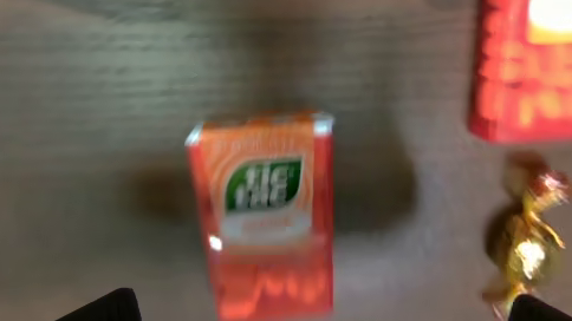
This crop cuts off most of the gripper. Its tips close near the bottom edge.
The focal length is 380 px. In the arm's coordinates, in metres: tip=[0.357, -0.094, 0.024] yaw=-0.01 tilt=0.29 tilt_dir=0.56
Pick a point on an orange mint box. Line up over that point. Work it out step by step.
Orange mint box: at (261, 209)
Spot straight below the gripper: (304, 274)
Error right in the picture ≈ -0.012 m
Error up in the picture ≈ 0.023 m
Picture right, in the arm's axes = (cos(yaw), sin(yaw)) = (cos(-0.01), sin(-0.01)) = (1.000, -0.010)
Picture up, in the arm's axes = (-sin(yaw), cos(yaw)) = (0.010, 1.000)
Move = error right × picture right + error up × picture up = -0.012 × (1.000, -0.010) + 0.023 × (0.010, 1.000) = (-0.012, 0.023) m
New position = tip + move = (0.357, -0.094) + (-0.012, 0.023) = (0.345, -0.071) m
Distance to move = √((-0.012)² + 0.023²) = 0.026 m
Lined up to begin with (within 0.02 m)? 0.026 ≥ 0.02, so no
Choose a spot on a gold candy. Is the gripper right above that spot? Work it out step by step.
Gold candy: at (526, 240)
Spot straight below the gripper: (304, 274)
Error right in the picture ≈ 0.079 m
Error up in the picture ≈ 0.002 m
Picture right, in the arm's axes = (cos(yaw), sin(yaw)) = (cos(-0.01), sin(-0.01)) = (1.000, -0.010)
Picture up, in the arm's axes = (-sin(yaw), cos(yaw)) = (0.010, 1.000)
Move = error right × picture right + error up × picture up = 0.079 × (1.000, -0.010) + 0.002 × (0.010, 1.000) = (0.079, 0.001) m
New position = tip + move = (0.357, -0.094) + (0.079, 0.001) = (0.436, -0.093) m
Distance to move = √(0.079² + 0.001²) = 0.079 m
Lined up (within 0.02 m)? 0.079 ≥ 0.02, so no
